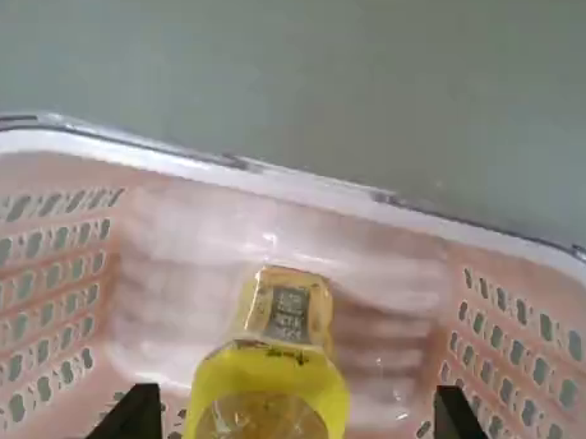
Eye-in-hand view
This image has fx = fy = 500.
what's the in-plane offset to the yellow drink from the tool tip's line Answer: Jog 1.3cm to the left and 1.0cm down.
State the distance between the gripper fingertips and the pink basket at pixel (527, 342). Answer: roughly 14.7cm
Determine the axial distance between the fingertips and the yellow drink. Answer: 0.8cm forward.
